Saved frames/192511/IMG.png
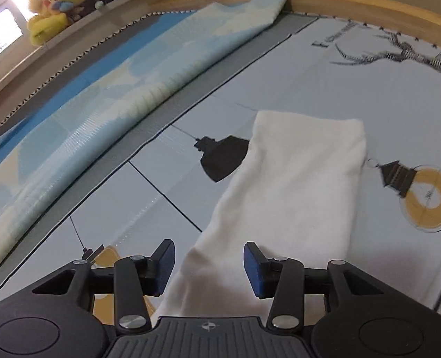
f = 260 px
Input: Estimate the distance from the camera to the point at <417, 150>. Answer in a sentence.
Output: I'd estimate 17.8 cm.
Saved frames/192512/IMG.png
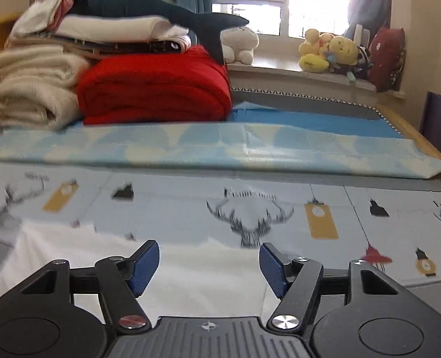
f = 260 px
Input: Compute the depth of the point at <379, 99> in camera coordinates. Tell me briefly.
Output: Looks like 121.3 cm.
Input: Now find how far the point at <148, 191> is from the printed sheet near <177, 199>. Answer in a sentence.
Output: That's roughly 8.1 cm.
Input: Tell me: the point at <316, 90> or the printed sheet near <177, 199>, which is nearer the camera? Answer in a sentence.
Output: The printed sheet near <177, 199> is nearer.
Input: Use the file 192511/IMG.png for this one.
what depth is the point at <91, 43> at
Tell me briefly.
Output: Roughly 81.4 cm from the viewpoint.
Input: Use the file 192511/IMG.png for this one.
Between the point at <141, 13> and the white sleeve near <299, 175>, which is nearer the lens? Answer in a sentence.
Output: I'd say the white sleeve near <299, 175>.
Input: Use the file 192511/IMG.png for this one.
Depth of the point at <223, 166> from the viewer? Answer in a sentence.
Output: It's roughly 23.5 cm from the lens.
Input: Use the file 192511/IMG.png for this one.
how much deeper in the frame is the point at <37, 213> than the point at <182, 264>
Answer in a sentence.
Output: The point at <37, 213> is 10.4 cm farther back.
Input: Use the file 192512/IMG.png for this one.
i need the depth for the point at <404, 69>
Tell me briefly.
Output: Approximately 107.3 cm.
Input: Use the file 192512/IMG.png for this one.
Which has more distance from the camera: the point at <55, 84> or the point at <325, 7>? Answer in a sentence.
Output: I'd go with the point at <325, 7>.
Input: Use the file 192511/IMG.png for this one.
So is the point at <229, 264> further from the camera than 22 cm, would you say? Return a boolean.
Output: False
